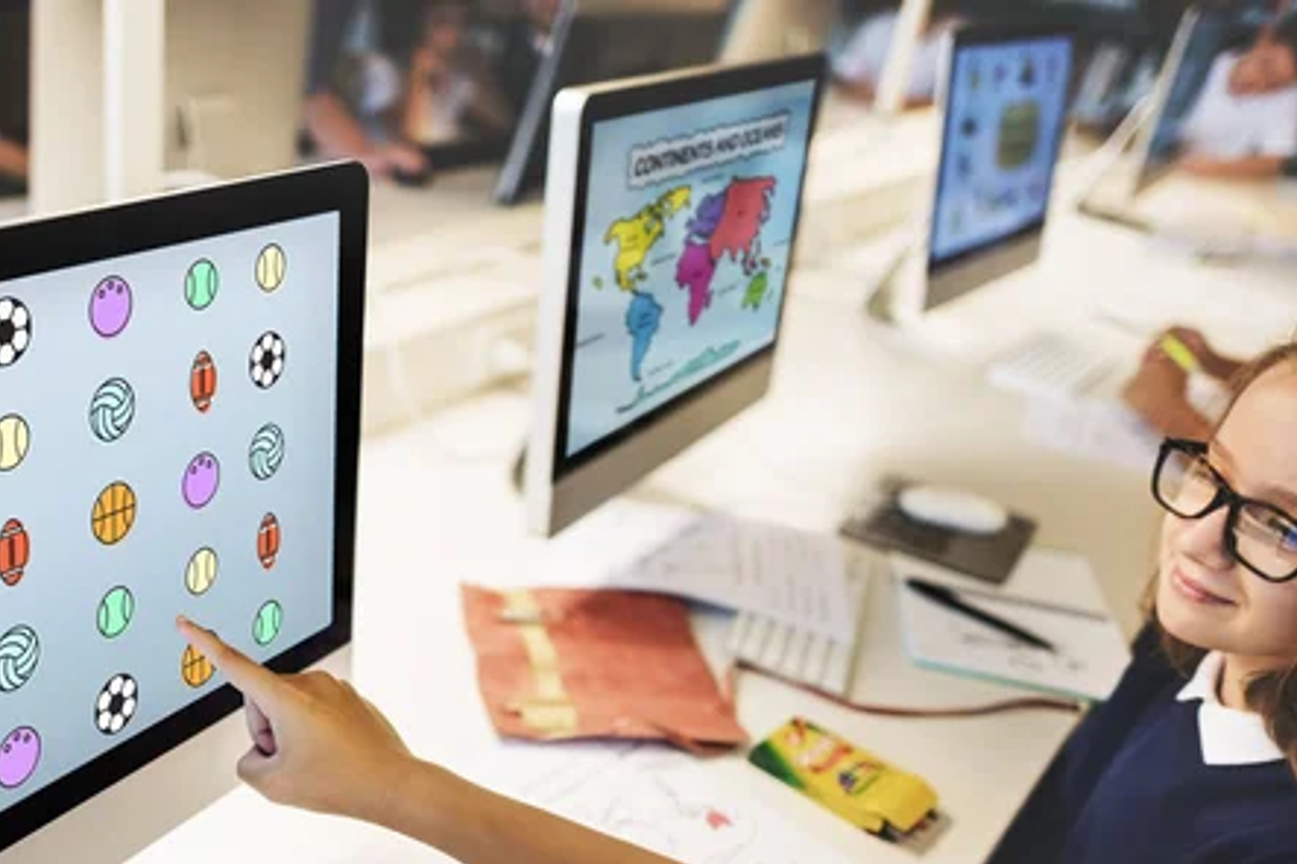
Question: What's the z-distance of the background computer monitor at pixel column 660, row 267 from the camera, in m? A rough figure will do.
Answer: 1.4 m.

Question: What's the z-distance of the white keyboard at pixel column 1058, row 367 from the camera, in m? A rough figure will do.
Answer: 2.2 m.

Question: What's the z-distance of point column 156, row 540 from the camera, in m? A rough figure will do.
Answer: 1.0 m.

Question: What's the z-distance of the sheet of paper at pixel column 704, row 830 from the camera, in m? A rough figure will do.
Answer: 1.3 m.

